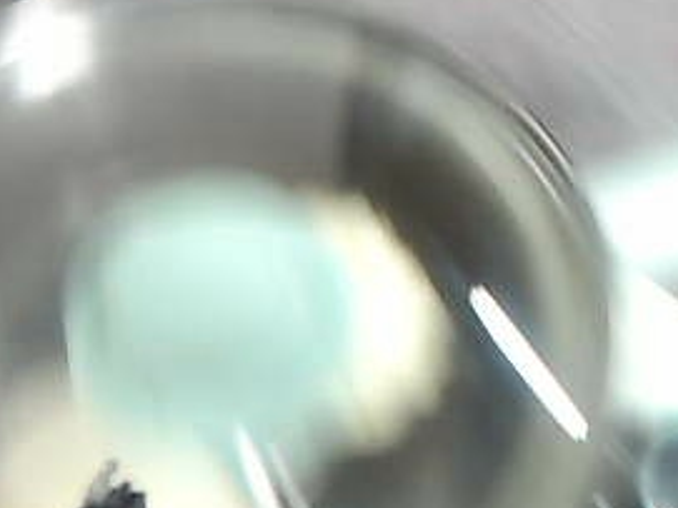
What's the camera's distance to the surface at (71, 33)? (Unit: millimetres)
234

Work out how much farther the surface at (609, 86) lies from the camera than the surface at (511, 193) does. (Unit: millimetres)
160

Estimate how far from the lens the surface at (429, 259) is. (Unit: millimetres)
244

